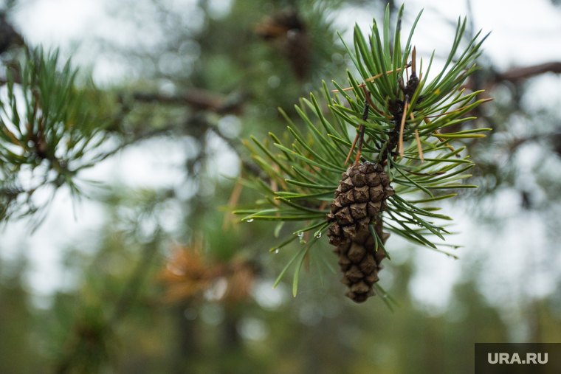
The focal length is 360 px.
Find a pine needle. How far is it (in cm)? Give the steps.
Pixel: (373, 78)
Opposite edges: (331, 91), (410, 64)
Apparent span = √((410 - 331)² + (91 - 64)²) = 83 px
Actual span ≈ 3.6 cm
Depth = focal length × actual span / apparent span = 360 × 3.6 / 83 = 15.6 cm
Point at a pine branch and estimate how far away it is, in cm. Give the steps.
Pixel: (376, 144)
Opposite edges: (274, 248), (484, 38)
Apparent span = √((484 - 274)² + (248 - 38)²) = 297 px
Actual span ≈ 14.8 cm
Depth = focal length × actual span / apparent span = 360 × 14.8 / 297 = 17.9 cm
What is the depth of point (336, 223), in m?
0.17
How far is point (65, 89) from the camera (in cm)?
24.4
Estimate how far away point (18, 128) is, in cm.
23.2
